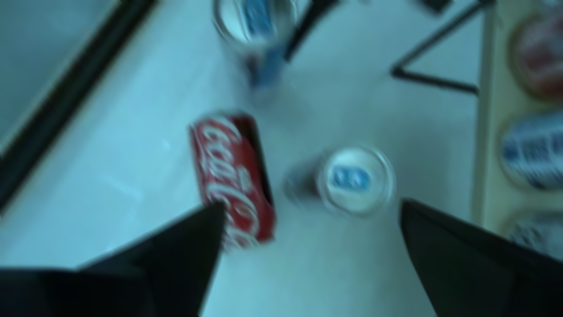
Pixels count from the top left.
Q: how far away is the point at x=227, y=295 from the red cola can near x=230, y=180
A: Just about 13.6cm.
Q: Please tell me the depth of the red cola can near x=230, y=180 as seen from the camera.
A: Approximately 24.2cm.
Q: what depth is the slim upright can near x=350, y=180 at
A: Depth: 18.7cm.
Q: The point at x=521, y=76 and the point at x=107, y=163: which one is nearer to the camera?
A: It looks like the point at x=521, y=76 is nearer.
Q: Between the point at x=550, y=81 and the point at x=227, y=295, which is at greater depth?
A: The point at x=227, y=295 lies farther out.
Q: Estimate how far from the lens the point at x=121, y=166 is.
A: About 29.2cm from the camera.
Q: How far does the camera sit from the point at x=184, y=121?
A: Maybe 30.6cm.
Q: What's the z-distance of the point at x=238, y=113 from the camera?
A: It's 25.5cm away.
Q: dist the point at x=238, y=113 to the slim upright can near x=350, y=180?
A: 12.0cm or so.
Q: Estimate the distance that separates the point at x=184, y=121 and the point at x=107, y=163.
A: I get 8.7cm.
